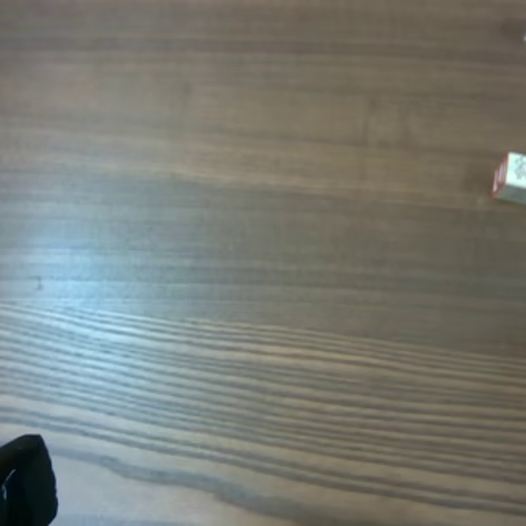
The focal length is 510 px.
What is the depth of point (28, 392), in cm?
38.8
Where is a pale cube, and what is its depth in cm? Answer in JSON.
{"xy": [517, 187], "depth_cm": 41.1}
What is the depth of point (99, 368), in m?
0.394
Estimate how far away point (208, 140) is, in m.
0.449
